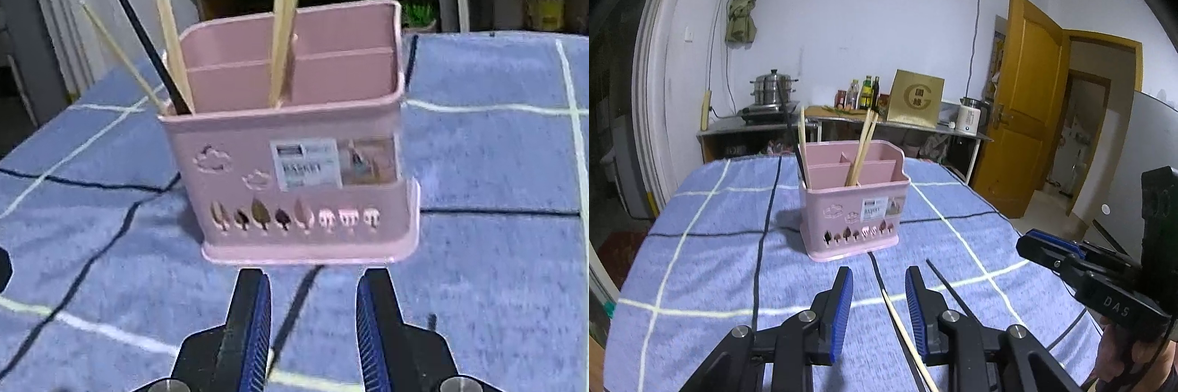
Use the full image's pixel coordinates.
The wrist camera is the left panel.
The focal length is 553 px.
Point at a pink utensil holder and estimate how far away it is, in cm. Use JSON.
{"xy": [299, 139], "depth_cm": 30.9}
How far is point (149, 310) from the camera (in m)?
0.331
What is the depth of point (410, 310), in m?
0.294
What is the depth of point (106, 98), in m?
0.683
